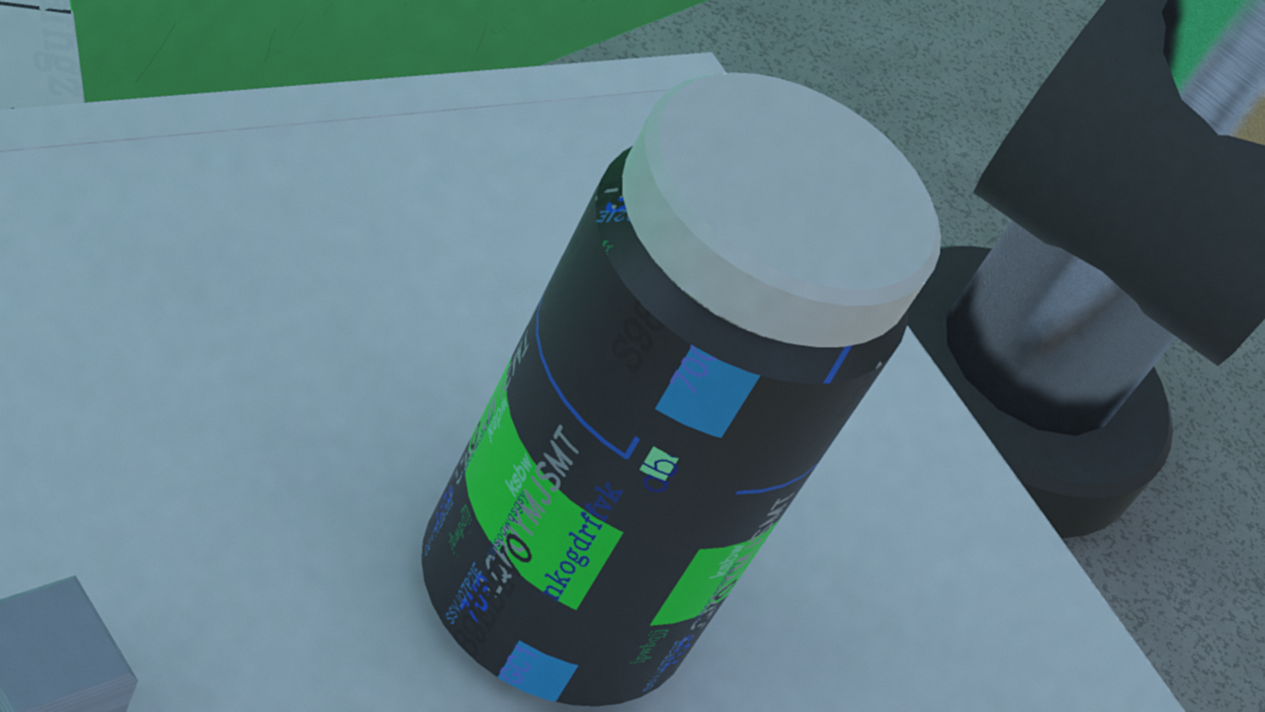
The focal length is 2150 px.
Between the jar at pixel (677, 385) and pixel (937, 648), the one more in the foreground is the jar at pixel (677, 385).
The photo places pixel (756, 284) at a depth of 0.37 m.
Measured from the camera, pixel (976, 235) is 1.00 m away.
